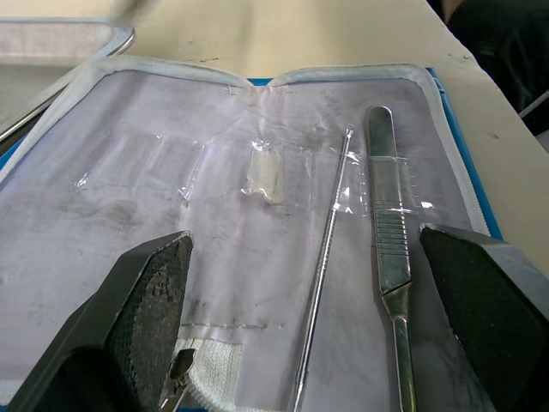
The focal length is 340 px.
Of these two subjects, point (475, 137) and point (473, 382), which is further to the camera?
point (475, 137)

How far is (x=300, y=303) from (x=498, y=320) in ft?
0.147

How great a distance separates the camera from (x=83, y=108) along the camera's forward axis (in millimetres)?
162

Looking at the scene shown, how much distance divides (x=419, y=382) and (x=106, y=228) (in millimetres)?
101

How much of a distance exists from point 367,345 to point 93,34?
0.913 feet

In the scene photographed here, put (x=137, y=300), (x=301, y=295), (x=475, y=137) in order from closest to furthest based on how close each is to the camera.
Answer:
(x=137, y=300) → (x=301, y=295) → (x=475, y=137)

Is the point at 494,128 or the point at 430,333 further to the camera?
the point at 494,128

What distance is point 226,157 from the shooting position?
13.5cm

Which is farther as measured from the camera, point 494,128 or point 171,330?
point 494,128

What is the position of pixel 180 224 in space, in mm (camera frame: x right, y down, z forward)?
(-31, 7, 111)

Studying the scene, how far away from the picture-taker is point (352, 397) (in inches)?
2.88

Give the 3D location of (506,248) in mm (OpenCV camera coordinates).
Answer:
(50, 9, 70)

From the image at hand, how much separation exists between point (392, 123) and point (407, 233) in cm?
6.0

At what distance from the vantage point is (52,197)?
11.9 centimetres

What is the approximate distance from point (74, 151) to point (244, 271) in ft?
0.310

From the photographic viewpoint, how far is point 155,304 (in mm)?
72

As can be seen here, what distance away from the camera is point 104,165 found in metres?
0.133

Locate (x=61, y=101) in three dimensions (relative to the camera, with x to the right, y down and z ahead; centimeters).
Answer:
(-10.5, -5.1, 16.4)

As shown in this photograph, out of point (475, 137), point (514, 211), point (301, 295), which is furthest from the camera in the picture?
point (475, 137)

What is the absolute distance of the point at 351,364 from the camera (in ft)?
0.255

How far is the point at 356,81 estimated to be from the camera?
169 millimetres

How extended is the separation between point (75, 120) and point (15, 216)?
0.060 m

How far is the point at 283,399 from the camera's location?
7.4cm
